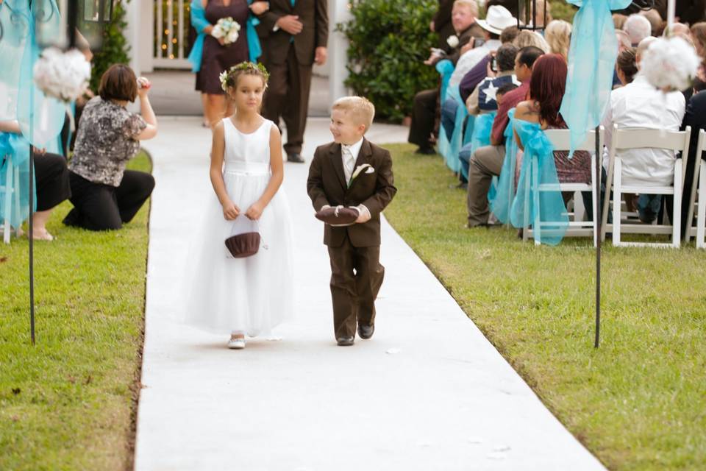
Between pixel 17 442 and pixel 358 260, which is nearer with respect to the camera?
pixel 17 442

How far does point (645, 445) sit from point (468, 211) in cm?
910

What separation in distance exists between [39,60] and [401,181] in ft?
39.8

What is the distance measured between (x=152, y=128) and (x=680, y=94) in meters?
4.16

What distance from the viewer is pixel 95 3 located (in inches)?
376

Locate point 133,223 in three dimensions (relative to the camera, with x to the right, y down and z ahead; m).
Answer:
(-1.86, -0.10, 16.45)

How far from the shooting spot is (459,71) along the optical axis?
20.3 metres

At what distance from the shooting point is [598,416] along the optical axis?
8034mm

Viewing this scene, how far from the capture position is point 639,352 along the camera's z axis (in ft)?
32.0

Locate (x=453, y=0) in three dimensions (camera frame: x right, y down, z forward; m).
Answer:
(1.27, -2.97, 24.53)

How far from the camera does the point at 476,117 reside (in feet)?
58.6

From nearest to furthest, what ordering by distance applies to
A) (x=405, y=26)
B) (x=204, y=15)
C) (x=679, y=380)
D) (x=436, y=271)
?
(x=679, y=380), (x=436, y=271), (x=204, y=15), (x=405, y=26)

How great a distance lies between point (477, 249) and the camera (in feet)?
47.2

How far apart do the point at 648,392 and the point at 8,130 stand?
709cm

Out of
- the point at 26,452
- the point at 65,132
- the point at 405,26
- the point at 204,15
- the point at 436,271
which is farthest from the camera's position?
the point at 405,26

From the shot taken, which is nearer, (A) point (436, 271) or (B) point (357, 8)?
(A) point (436, 271)

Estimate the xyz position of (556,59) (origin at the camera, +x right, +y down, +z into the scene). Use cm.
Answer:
(150, -129, 1431)

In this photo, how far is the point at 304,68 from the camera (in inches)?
874

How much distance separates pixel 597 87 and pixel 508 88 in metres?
7.49

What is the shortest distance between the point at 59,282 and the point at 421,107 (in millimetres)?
11480

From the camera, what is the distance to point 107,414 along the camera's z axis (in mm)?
8072

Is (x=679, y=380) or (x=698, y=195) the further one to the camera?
(x=698, y=195)

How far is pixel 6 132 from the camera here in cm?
1448
